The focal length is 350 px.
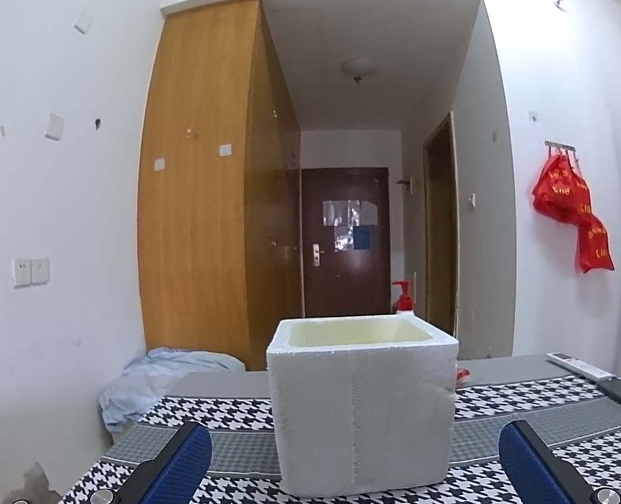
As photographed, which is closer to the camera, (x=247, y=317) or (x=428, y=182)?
(x=247, y=317)

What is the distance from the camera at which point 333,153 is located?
4147mm

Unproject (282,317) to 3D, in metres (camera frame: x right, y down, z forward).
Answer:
(-0.216, 0.484, 2.587)

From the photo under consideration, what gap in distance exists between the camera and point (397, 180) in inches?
160.39

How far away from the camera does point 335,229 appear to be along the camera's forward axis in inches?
162.19

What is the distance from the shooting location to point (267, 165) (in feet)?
7.088

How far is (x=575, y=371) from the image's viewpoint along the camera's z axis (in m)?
0.541

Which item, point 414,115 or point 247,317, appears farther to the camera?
point 414,115

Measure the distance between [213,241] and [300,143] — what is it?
2796 millimetres

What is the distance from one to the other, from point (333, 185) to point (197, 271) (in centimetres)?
277.1

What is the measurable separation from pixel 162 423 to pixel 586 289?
188.0 centimetres

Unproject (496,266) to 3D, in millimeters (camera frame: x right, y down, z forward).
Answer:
(961, 44, 1639)

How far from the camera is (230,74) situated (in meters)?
1.632

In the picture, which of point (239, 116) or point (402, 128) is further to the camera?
point (402, 128)

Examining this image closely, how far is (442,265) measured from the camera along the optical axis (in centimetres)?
287.5

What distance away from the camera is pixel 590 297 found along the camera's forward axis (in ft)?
4.493

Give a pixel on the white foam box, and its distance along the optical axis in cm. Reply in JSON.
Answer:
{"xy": [363, 409], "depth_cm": 28.7}

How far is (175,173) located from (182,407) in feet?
4.490
